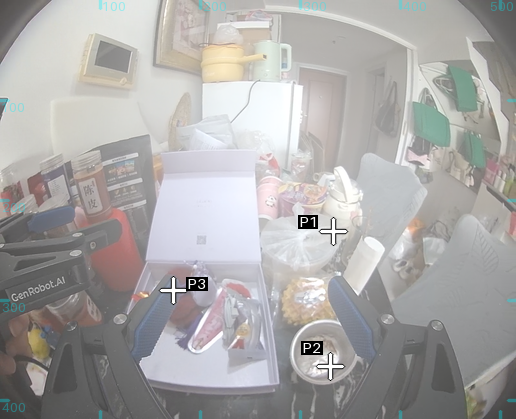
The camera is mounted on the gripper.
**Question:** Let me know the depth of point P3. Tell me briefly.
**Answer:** I'd estimate 10.5 centimetres.

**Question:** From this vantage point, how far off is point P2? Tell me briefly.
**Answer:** Roughly 22.5 centimetres from the viewpoint.

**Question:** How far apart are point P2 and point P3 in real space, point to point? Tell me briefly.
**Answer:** They're about 27.3 centimetres apart.

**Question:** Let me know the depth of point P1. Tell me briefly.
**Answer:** Approximately 34.5 centimetres.

